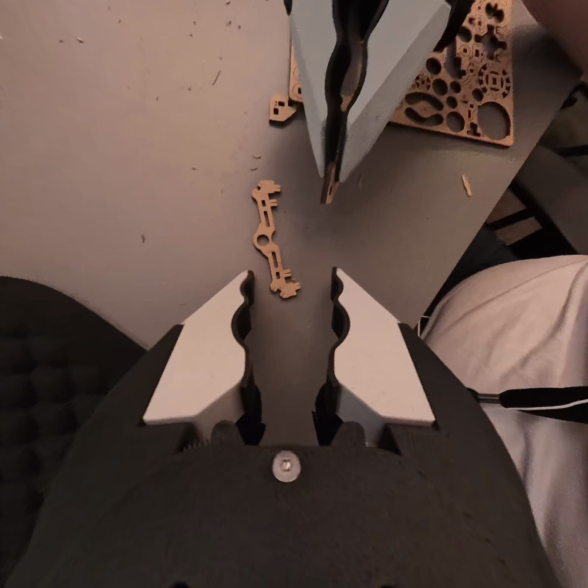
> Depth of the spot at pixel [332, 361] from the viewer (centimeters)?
7.8 cm
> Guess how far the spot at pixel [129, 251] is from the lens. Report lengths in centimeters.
14.4 cm
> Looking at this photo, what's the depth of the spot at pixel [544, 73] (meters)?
0.210 m
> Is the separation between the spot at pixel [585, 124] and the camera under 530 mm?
no
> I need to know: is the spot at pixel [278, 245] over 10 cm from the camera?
yes
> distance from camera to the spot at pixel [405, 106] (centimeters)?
17.9 cm
